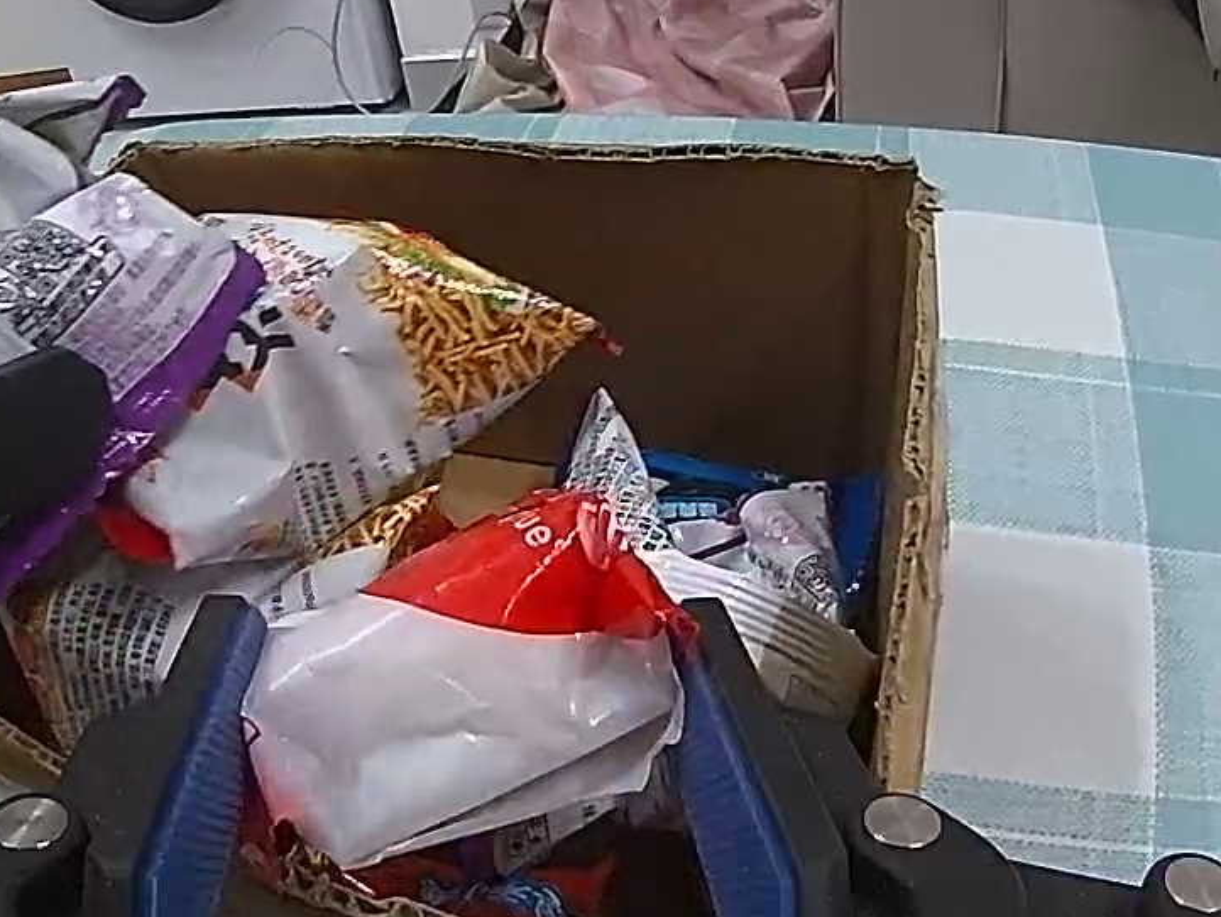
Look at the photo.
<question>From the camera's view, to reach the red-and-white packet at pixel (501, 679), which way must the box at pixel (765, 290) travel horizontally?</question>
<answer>Left</answer>
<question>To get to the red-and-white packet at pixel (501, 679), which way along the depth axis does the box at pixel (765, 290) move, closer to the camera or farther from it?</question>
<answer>Closer</answer>
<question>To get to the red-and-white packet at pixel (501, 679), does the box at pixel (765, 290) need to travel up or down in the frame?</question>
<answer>Down</answer>
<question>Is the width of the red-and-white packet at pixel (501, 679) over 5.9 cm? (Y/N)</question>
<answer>N</answer>
